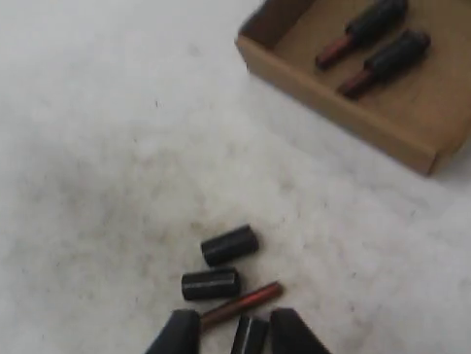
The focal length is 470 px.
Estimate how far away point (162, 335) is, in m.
0.101
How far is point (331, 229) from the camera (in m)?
0.299
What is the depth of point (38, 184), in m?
0.355
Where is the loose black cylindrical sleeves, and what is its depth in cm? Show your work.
Position in the image: (211, 284)
Edges: (181, 286), (241, 282)
Span in pixels = sqrt((241 - 181)^2 + (286 - 282)^2) = 60 px
Real span ≈ 3.7 cm
Distance = focal length * real span / span in pixels = 470 * 3.7 / 60 = 29.0 cm
